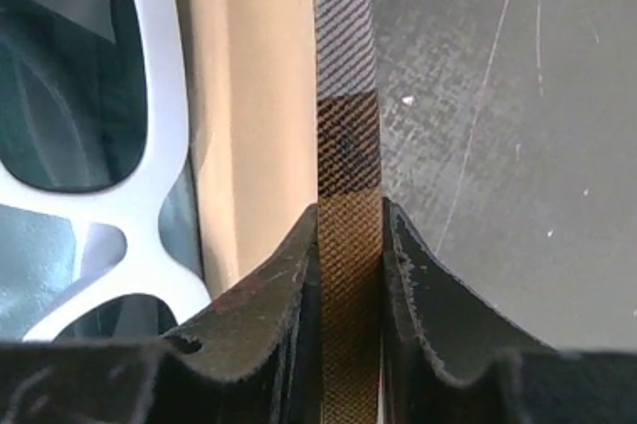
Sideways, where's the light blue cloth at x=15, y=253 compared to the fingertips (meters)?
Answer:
0.070 m left
